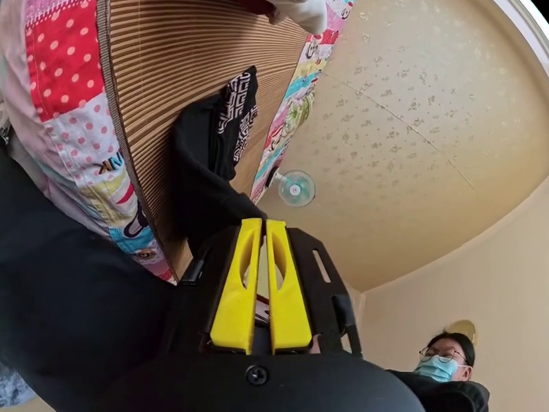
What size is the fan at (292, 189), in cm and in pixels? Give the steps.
True size ≈ 35.1 cm
Edge pixels: (278, 191), (314, 187)
Apparent size = √((314 - 278)² + (191 - 187)²) = 36 px
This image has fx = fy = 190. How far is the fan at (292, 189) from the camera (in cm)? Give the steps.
Depth = focal length × true size / apparent size = 190 × 35.1 / 36 = 185.2 cm
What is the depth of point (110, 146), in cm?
19.3
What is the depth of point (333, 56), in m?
1.100
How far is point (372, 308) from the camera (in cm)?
293.8
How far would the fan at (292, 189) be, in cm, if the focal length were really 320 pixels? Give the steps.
Depth = focal length × true size / apparent size = 320 × 35.1 / 36 = 312.0 cm
